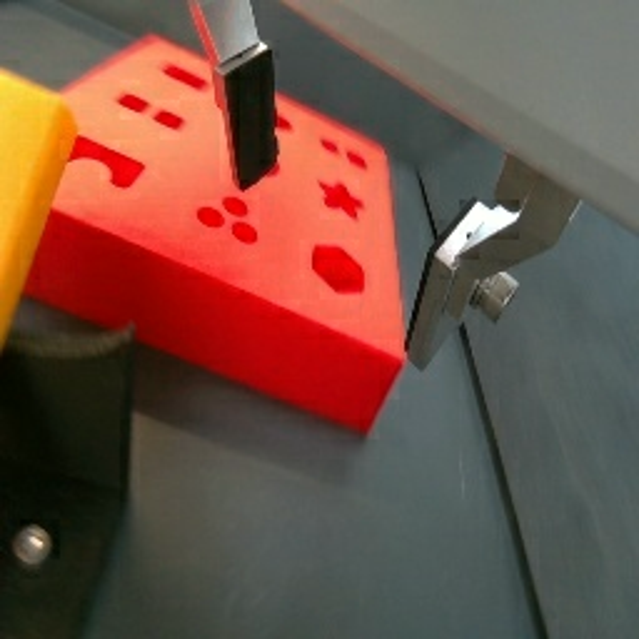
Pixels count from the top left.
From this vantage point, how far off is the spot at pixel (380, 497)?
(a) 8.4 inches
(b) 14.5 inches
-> a
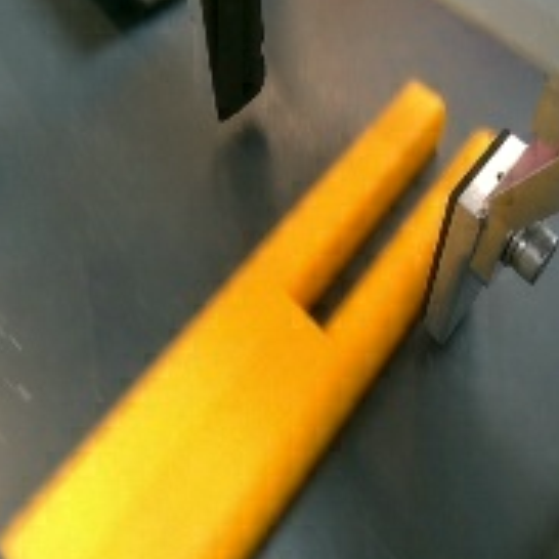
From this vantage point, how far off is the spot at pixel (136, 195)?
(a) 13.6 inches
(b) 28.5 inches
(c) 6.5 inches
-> c
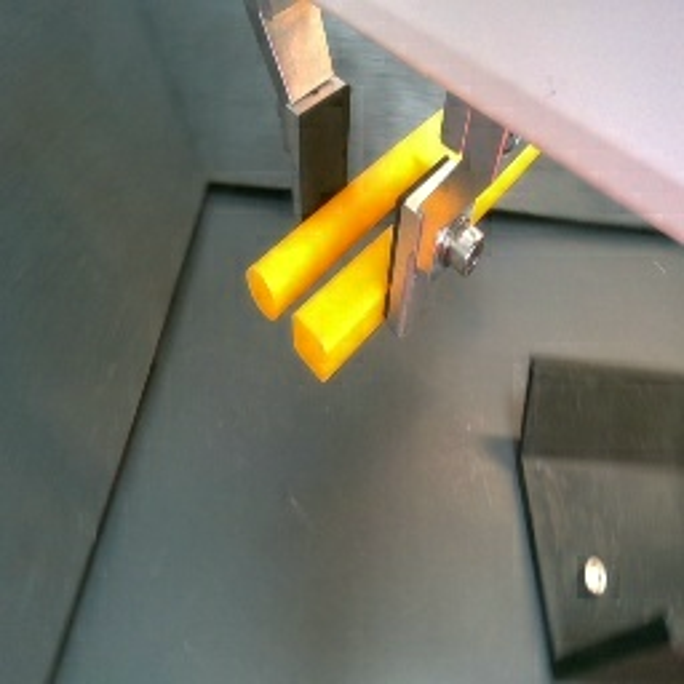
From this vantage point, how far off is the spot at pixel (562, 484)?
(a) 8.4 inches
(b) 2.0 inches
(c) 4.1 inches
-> a
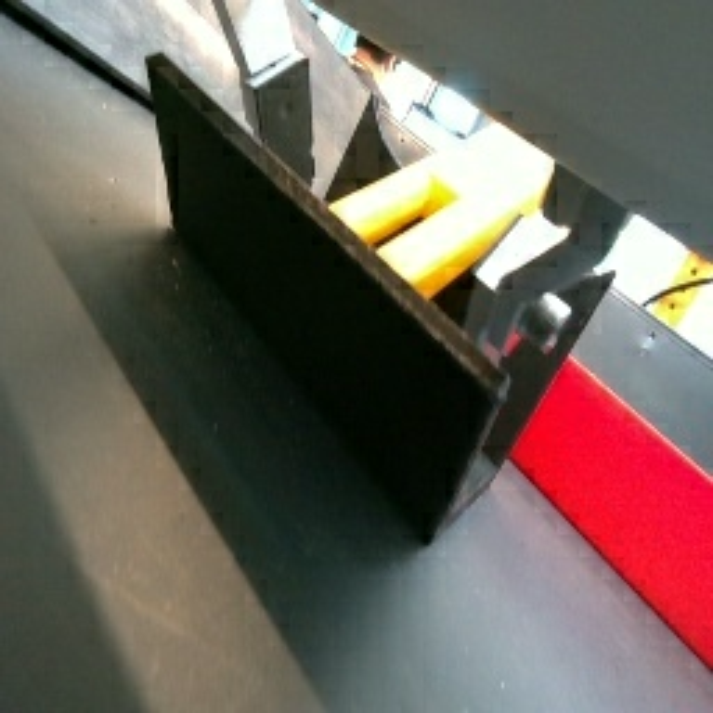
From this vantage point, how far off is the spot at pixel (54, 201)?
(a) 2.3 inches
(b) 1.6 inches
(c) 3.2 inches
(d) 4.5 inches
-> d
